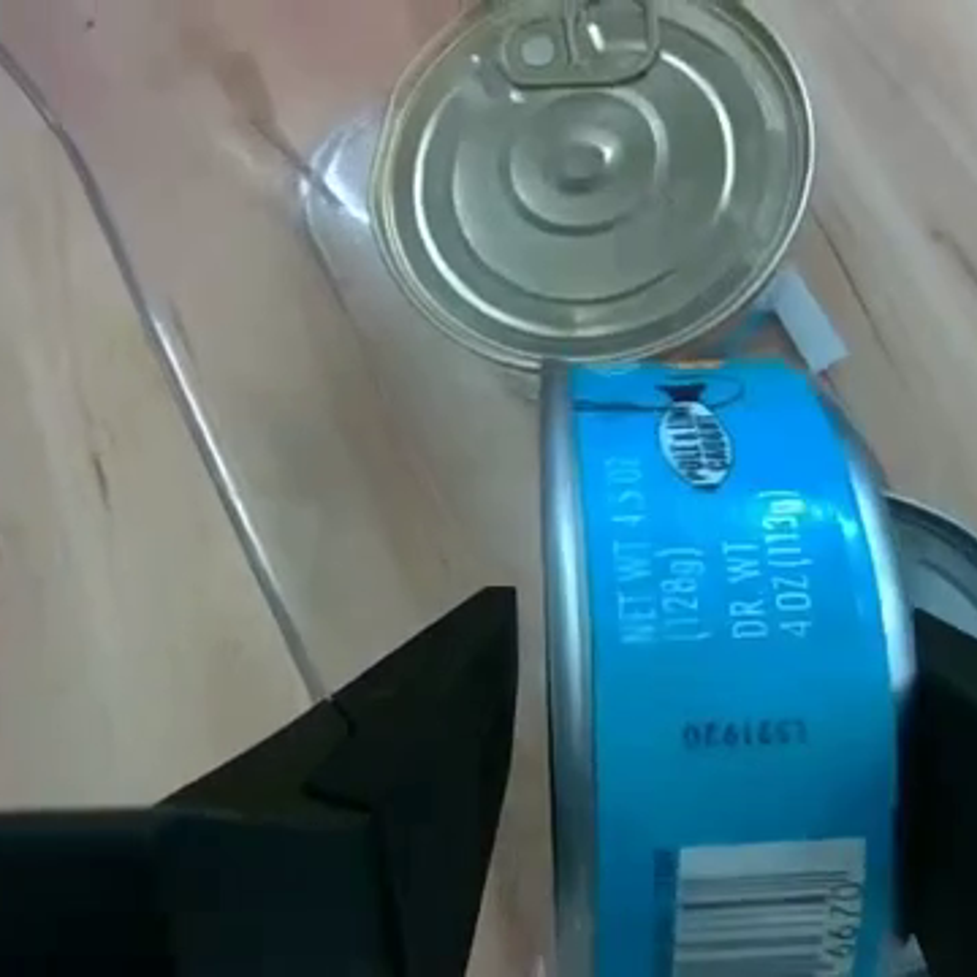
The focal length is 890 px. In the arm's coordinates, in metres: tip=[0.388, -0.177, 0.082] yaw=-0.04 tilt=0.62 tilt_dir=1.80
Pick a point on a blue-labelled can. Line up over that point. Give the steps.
Blue-labelled can: at (728, 636)
Going straight down, the gripper lands at: (690, 632)
Offset right in the picture ≈ 0.006 m
Offset up in the picture ≈ -0.002 m
Picture right, in the arm's axes = (cos(yaw), sin(yaw)) = (cos(-0.04), sin(-0.04)) = (0.999, -0.040)
Picture up, in the arm's axes = (-sin(yaw), cos(yaw)) = (0.040, 0.999)
Move = offset right * picture right + offset up * picture up = 0.006 * (0.999, -0.040) + (-0.002) * (0.040, 0.999) = (0.006, -0.002) m
Goal = tip + move = (0.388, -0.177) + (0.006, -0.002) = (0.394, -0.179) m
Distance to move = sqrt(0.006^2 + (-0.002)^2) = 0.006 m
Lined up to begin with (within 0.02 m)? 0.006 < 0.02, so yes
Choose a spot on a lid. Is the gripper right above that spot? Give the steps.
Lid: at (590, 204)
Going straight down, the gripper lands at: (690, 632)
Offset right in the picture ≈ -0.021 m
Offset up in the picture ≈ 0.084 m
Picture right, in the arm's axes = (cos(yaw), sin(yaw)) = (cos(-0.04), sin(-0.04)) = (0.999, -0.040)
Picture up, in the arm's axes = (-sin(yaw), cos(yaw)) = (0.040, 0.999)
Move = offset right * picture right + offset up * picture up = -0.021 * (0.999, -0.040) + 0.084 * (0.040, 0.999) = (-0.018, 0.085) m
Goal = tip + move = (0.388, -0.177) + (-0.018, 0.085) = (0.370, -0.092) m
Distance to move = sqrt((-0.018)^2 + 0.085^2) = 0.087 m
Lined up (within 0.02 m)? 0.087 >= 0.02, so no
